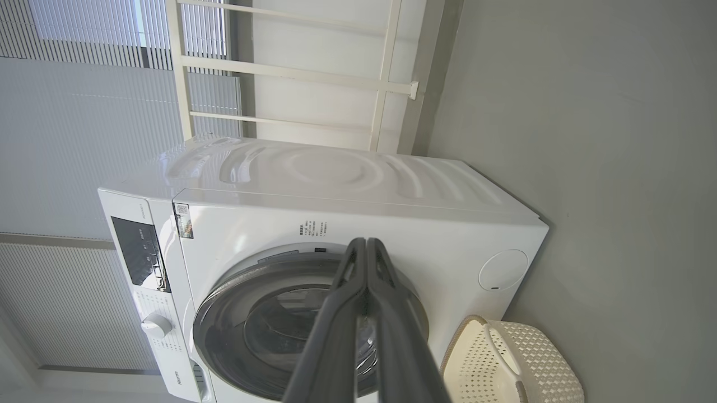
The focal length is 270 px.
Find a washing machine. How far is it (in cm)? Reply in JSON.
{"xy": [237, 216], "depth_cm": 43.5}
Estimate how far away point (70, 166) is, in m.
1.264
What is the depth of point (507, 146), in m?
0.679
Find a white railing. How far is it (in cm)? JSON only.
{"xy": [382, 85], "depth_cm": 109.0}
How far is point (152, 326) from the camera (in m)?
0.526
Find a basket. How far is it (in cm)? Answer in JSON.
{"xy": [524, 371], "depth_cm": 40.7}
